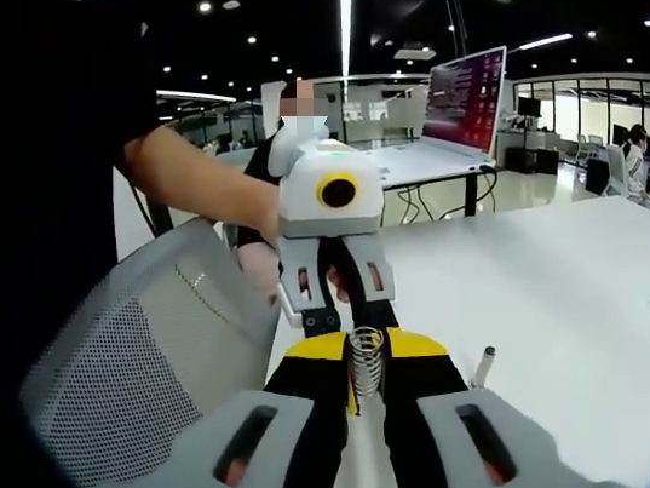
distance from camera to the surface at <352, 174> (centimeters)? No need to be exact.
The depth of the surface at <352, 174> is 16 cm.
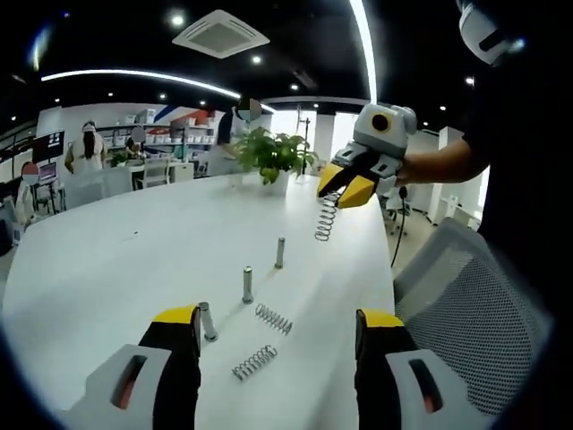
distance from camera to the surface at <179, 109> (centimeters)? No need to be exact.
The depth of the surface at <179, 109> is 412 cm.
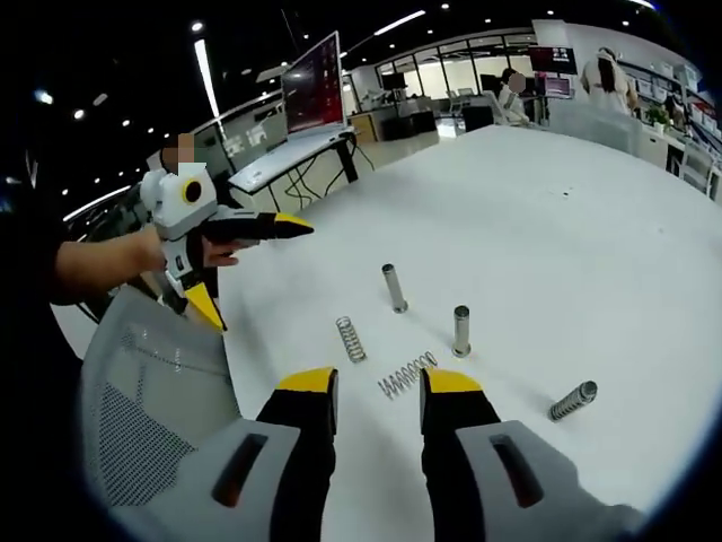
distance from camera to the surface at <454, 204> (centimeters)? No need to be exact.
The depth of the surface at <454, 204> is 39 cm.
